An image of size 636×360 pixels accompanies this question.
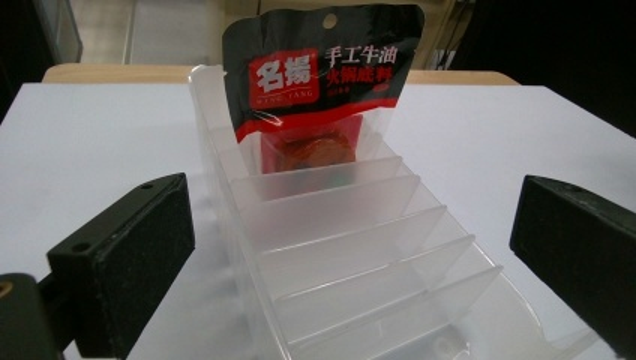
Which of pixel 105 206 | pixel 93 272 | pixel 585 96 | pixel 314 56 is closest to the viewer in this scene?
pixel 93 272

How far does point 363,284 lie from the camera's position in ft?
0.625

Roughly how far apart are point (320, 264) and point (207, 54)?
204.9 cm

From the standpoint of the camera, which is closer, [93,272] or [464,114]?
[93,272]

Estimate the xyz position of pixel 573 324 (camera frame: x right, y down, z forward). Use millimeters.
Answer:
(184, 104, 232)

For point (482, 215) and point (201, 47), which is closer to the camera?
point (482, 215)

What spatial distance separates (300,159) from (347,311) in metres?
0.102

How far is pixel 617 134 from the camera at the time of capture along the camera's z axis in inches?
19.85

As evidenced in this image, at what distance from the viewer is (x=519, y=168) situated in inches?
14.93

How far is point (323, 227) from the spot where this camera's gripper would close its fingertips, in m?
0.122

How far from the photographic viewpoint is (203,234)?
9.16 inches

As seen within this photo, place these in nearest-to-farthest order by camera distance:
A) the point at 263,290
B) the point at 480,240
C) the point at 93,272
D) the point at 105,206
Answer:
the point at 93,272 < the point at 263,290 < the point at 105,206 < the point at 480,240

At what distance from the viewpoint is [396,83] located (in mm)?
213

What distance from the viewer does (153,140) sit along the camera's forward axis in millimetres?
298

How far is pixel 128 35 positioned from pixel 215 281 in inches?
90.86

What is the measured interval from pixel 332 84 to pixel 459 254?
0.431 ft

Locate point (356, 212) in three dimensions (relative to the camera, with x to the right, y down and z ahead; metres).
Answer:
(0.027, 0.023, 0.235)

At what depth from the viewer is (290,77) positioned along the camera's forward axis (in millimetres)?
182

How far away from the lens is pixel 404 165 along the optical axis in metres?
0.245

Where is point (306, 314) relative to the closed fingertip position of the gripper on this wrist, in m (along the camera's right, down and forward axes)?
(-0.016, 0.069, 0.071)

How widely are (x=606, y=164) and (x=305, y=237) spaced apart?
0.444m

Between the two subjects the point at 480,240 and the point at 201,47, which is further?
the point at 201,47

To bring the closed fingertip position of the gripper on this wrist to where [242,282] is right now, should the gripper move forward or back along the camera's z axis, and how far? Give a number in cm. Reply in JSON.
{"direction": "forward", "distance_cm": 4.6}

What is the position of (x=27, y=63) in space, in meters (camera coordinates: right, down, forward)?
(-0.962, -0.386, 1.071)

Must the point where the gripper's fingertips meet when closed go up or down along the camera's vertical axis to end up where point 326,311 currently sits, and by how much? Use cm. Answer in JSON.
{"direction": "down", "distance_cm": 7.1}

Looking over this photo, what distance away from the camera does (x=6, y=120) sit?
28.0 cm

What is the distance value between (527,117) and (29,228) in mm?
595
